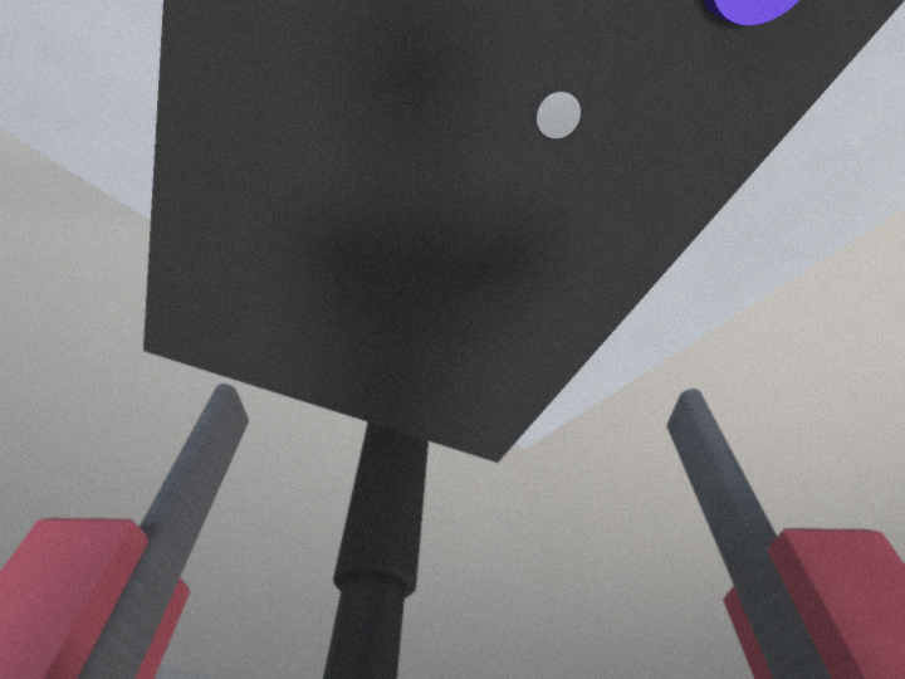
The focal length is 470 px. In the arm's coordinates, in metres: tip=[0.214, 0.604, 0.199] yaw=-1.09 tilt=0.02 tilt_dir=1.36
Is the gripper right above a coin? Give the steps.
Coin: at (558, 115)
Spot straight below the gripper: (464, 156)
Gap right in the image ≈ 0.045 m
Gap up in the image ≈ 0.021 m
Image right, in the arm's axes = (cos(yaw), sin(yaw)) = (cos(-1.09), sin(-1.09)) = (0.462, -0.887)
Image up, in the arm's axes = (-sin(yaw), cos(yaw)) = (0.887, 0.462)
Move = gap right × image right + gap up × image up = 0.045 × (0.462, -0.887) + 0.021 × (0.887, 0.462) = (0.039, -0.030) m
Goal = tip + move = (0.214, 0.604) + (0.039, -0.030) = (0.253, 0.574) m
Length of the move = √(0.039² + (-0.030)²) = 0.049 m
Lined up (within 0.02 m)? 0.049 ≥ 0.02, so no
